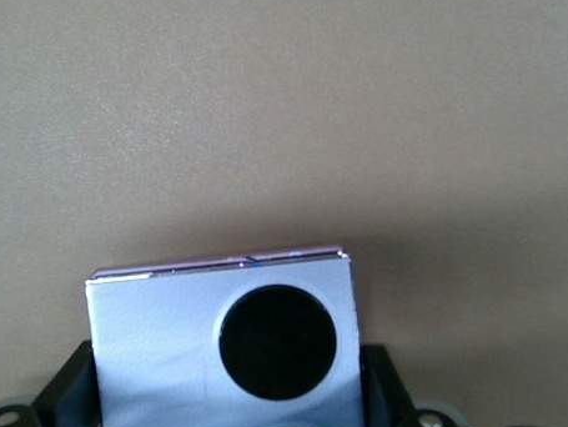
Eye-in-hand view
- Estimate how far from the lens the lavender-white phone near column 224, row 365 is.
- 133 millimeters
- Tell me how far into the scene pixel column 340, row 175 sits, measured from the camera.
- 149 millimeters
- Guess how far pixel column 365, row 362 is from the lens.
- 144 millimeters
- Estimate depth: pixel column 358, row 50.
- 147 millimeters
- Give the depth of pixel column 90, row 311 relative to the camera.
- 133 millimeters
- What's the distance from my viewpoint to pixel column 474, row 200?
- 151 millimeters
